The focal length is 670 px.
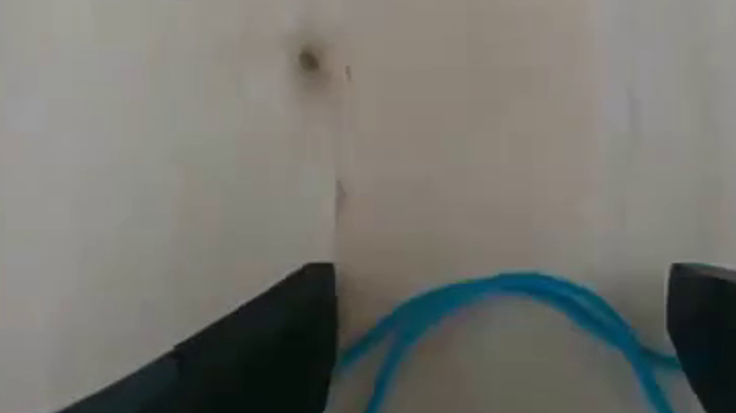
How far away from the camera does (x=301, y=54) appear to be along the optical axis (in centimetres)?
10.6

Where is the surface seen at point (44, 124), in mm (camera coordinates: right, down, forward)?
(-49, -13, 107)

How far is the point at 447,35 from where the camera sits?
106mm

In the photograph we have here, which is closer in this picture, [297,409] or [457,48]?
[297,409]

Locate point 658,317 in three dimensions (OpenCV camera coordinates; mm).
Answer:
(46, 18, 102)

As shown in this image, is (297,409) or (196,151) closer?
(297,409)

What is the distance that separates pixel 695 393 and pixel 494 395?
1.17 inches

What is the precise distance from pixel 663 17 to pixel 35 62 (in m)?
0.10

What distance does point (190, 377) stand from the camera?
0.222ft

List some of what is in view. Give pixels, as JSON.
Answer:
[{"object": "blue rubber band", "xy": [500, 286]}]

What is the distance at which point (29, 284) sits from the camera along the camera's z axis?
0.344 ft

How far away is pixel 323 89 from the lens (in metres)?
0.11

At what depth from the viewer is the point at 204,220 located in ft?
0.34

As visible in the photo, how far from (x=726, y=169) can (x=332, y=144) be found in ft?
0.21

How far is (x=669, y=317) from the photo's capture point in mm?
101

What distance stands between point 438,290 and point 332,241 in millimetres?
18

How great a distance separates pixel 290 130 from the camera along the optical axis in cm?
10.5
